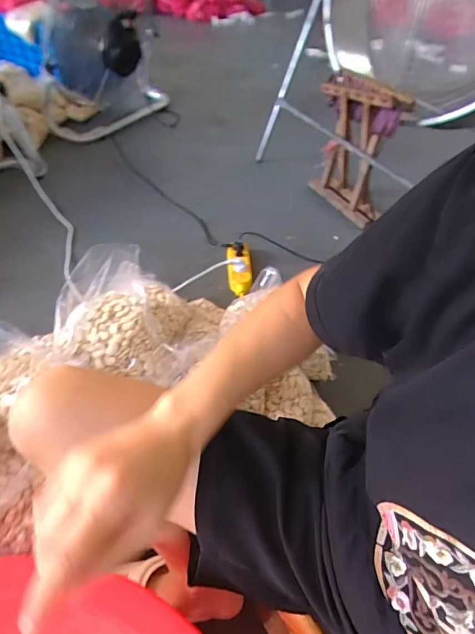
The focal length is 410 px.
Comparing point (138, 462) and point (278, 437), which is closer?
point (138, 462)

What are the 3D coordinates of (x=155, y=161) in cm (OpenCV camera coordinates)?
(-28.4, -53.5, 141.6)

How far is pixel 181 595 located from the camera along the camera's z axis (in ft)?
1.789

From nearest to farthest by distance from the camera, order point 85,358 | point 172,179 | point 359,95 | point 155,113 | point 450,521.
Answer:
point 450,521 < point 85,358 < point 359,95 < point 172,179 < point 155,113

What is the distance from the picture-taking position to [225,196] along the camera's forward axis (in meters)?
1.553

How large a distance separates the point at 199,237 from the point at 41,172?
0.602 metres

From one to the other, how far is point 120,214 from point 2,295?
1.444 feet

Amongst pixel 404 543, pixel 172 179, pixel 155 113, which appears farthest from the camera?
pixel 155 113

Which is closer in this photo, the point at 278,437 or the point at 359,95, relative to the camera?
the point at 278,437

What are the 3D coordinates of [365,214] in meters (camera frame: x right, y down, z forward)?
(0.398, -0.320, 1.275)

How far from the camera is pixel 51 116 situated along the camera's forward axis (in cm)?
158.1

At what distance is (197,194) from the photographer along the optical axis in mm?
1496

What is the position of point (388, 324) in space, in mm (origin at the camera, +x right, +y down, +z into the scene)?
(103, 5, 282)

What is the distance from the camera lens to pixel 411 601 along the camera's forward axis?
0.950ft

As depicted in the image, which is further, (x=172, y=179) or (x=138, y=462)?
(x=172, y=179)

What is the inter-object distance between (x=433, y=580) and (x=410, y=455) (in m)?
0.075

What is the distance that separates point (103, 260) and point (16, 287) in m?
0.595

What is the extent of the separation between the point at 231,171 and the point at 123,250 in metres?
0.946

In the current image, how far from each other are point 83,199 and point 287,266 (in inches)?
28.49

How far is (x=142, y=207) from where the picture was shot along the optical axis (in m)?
1.338

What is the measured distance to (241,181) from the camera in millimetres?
1530

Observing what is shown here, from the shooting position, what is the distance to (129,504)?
0.827 feet

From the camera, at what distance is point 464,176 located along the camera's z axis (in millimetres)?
197
